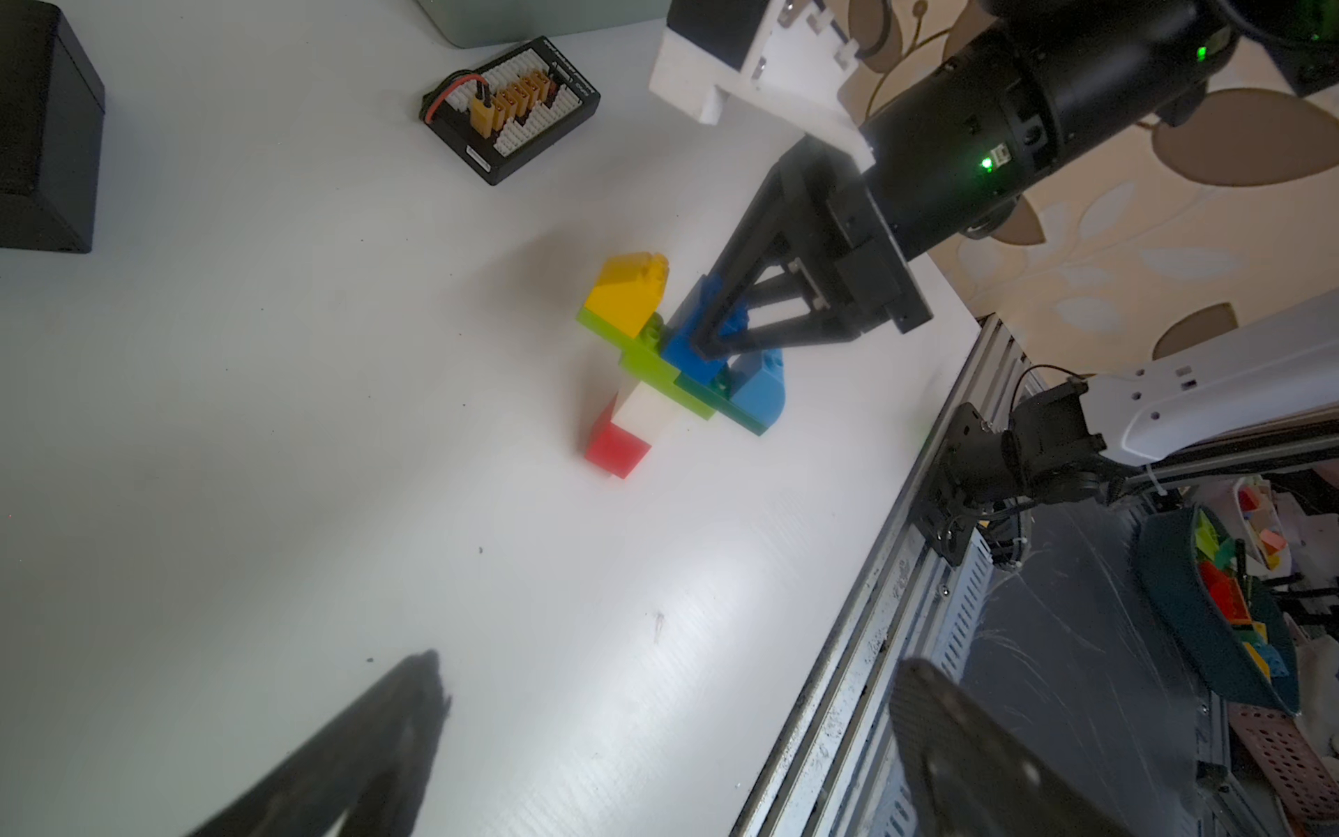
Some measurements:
Query: How broad is the yellow brick near <625, 298> (m)?
Result: 0.034 meters.
Query: Depth estimate for the yellow brick near <625, 298>, please. (Unit: m)
Result: 0.240 meters.
